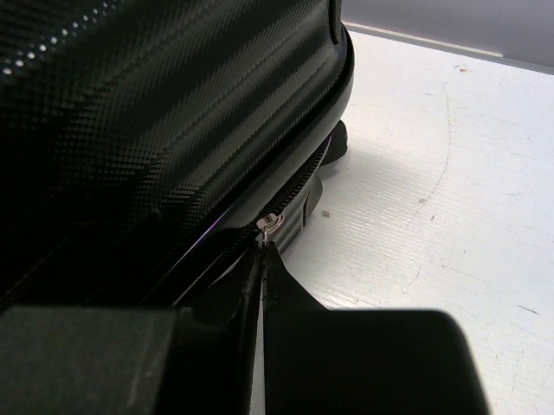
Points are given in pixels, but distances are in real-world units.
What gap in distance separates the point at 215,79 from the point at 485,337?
0.22 m

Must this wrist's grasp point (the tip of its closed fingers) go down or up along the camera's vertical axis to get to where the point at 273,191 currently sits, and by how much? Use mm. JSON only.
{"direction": "up", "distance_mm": 25}

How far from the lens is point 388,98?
1.009 feet

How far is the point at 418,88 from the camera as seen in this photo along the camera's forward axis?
311 millimetres

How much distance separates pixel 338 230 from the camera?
24.8cm

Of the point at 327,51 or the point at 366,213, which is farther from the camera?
the point at 366,213

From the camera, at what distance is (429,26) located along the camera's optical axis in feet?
1.15

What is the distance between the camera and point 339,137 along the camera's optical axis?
0.875 ft

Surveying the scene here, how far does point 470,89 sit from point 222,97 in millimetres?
298

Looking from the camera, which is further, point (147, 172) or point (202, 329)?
point (147, 172)

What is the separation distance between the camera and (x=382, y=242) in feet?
0.79

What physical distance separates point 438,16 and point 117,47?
14.80 inches

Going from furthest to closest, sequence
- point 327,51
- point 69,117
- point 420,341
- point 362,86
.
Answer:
point 362,86 > point 327,51 > point 69,117 > point 420,341

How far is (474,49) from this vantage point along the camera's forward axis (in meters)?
0.34

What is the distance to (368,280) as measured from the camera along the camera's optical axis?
229mm

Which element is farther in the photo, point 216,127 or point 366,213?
point 366,213

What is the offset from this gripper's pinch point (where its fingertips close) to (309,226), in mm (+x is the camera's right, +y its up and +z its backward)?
(30, 7, -101)

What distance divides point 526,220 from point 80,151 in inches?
11.04

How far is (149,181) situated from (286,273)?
5.0 cm

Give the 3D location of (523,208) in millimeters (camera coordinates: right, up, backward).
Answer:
(180, 3, -246)

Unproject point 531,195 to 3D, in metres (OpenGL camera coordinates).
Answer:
(0.190, 0.013, -0.251)

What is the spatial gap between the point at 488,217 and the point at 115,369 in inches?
10.75

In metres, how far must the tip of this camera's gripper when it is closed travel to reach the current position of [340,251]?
0.10

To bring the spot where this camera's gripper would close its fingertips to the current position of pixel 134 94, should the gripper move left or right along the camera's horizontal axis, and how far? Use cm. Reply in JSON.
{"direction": "left", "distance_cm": 2.3}

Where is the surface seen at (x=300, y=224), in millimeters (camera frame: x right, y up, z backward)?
(16, -8, -229)

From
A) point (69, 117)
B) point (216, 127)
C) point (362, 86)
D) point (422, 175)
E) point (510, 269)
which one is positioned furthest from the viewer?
point (362, 86)

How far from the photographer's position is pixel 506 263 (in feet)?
0.75
